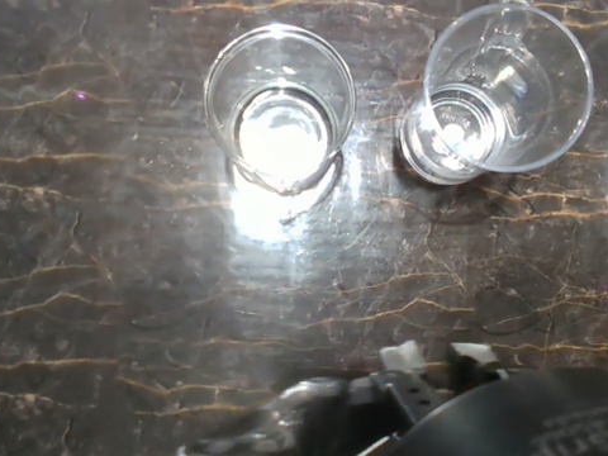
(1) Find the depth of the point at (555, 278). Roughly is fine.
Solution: around 0.43 m
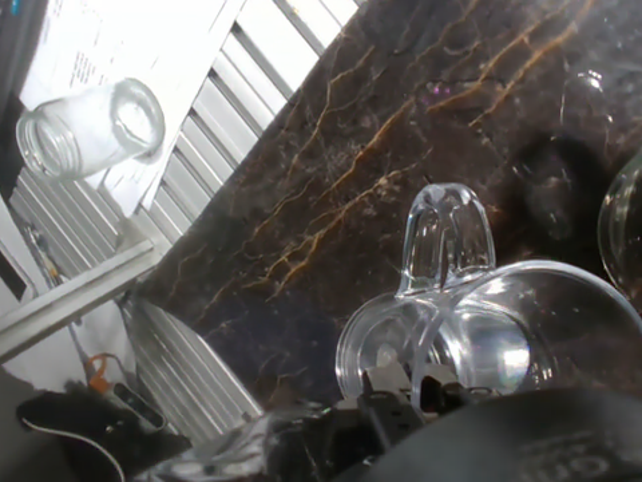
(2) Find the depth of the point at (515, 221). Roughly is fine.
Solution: around 0.38 m
